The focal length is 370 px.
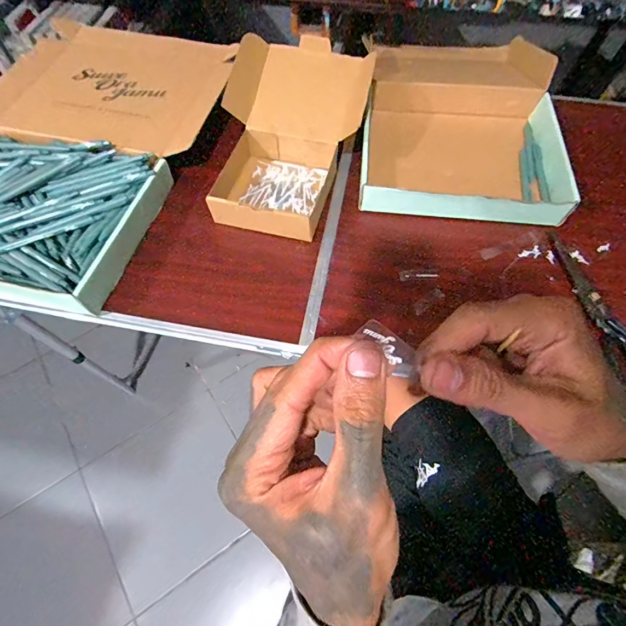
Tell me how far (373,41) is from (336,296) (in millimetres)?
653

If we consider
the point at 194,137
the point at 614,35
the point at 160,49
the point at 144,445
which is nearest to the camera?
the point at 194,137

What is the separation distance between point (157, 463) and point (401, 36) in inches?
49.37

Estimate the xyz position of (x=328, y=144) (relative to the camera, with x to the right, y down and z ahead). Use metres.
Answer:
(0.024, -0.260, 0.572)

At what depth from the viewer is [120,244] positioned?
0.511 metres

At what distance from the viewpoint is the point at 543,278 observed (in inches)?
20.61

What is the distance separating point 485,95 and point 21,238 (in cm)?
76.4

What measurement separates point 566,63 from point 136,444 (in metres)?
1.448

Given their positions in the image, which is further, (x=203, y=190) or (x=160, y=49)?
(x=160, y=49)

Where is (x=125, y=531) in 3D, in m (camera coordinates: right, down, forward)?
(-0.496, 0.577, 0.979)

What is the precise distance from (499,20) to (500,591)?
39.33 inches

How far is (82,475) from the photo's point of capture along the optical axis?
1016 millimetres

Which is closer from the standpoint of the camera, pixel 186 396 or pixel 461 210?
pixel 461 210

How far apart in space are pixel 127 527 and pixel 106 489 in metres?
0.116

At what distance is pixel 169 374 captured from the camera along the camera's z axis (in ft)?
3.737

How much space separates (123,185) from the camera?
52.9cm

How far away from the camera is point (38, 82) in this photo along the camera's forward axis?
619mm

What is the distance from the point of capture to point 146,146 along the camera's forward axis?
1.863ft

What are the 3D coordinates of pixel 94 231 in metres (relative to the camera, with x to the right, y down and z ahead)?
(-0.296, -0.111, 0.503)

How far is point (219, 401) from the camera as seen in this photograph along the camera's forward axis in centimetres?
111.6

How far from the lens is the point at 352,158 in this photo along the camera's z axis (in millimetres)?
554

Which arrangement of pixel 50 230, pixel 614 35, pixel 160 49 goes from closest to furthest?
1. pixel 50 230
2. pixel 160 49
3. pixel 614 35
